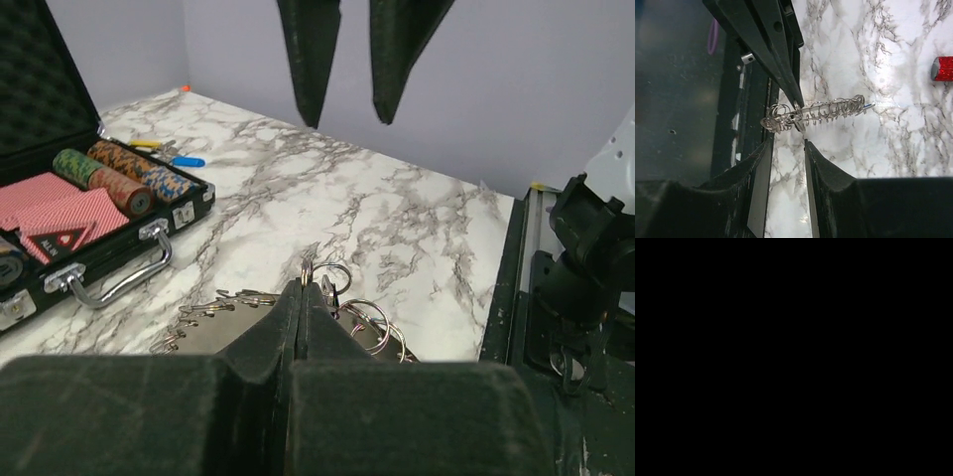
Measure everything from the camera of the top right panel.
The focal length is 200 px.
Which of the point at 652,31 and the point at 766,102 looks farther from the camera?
the point at 652,31

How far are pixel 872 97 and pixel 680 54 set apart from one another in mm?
503

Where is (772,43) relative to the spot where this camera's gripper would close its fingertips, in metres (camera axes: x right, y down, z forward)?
(-0.015, -0.091, 0.033)

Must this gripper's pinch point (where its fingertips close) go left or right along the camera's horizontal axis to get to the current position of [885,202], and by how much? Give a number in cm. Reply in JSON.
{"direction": "right", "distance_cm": 2.1}

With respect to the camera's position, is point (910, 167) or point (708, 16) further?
point (708, 16)

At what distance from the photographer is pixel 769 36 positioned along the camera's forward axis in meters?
0.179

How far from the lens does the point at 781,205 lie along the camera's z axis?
1.281ft

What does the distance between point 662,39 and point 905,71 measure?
634mm

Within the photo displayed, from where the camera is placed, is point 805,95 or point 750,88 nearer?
point 805,95

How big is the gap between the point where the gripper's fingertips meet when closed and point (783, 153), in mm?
258

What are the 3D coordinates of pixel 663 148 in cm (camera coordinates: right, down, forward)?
(-34.6, 7.3, 50.4)

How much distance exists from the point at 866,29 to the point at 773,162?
323mm

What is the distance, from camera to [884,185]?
33mm

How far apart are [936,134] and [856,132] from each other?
5.09 inches

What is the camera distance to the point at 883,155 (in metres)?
0.343

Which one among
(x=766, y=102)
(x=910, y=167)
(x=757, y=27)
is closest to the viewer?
(x=757, y=27)

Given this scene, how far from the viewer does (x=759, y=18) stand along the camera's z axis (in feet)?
0.573

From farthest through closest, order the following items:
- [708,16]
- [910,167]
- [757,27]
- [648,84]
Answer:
[648,84] > [708,16] > [910,167] > [757,27]

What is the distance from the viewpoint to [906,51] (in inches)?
13.83

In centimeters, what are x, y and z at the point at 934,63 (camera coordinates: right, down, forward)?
(22.7, -9.3, 31.6)

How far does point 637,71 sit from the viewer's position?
1.874 ft

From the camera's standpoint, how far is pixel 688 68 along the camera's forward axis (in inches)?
20.08

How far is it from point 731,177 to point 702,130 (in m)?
0.438

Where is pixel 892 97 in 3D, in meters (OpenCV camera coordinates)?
(0.175, -0.041, 0.350)

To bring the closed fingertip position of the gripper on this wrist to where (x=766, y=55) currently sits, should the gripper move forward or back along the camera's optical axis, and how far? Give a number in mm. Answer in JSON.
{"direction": "forward", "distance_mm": 38}

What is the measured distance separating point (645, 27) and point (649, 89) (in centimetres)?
20.4

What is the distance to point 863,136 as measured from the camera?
0.357 meters
